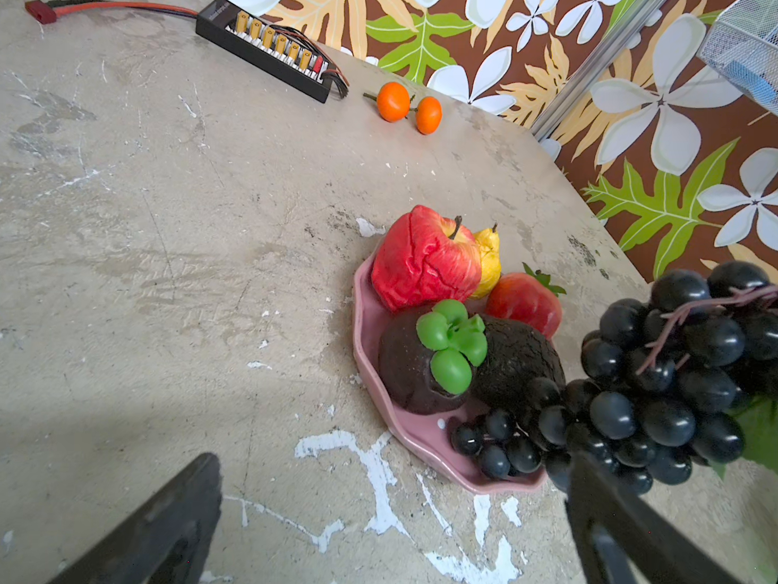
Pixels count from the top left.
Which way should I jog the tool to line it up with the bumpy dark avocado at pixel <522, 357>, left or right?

Right, as far as I can tell.

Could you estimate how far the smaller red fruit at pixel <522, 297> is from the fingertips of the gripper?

The smaller red fruit at pixel <522, 297> is 22 centimeters away.

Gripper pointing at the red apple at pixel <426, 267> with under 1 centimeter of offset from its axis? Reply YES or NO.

NO

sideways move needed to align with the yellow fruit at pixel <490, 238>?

I'd say 7 centimeters right.

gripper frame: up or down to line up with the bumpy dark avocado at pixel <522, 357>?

In the end effector's frame, pointing straight at the bumpy dark avocado at pixel <522, 357> requires the gripper to move down.

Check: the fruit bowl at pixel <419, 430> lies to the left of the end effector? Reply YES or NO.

NO

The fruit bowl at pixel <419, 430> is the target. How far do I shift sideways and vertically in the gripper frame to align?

The in-plane displacement from the gripper axis to the fruit bowl at pixel <419, 430> amounts to 2 centimeters right and 9 centimeters down.

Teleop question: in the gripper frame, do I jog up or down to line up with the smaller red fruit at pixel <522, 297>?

For pointing at the smaller red fruit at pixel <522, 297>, the required vertical shift in the end effector's frame is down.

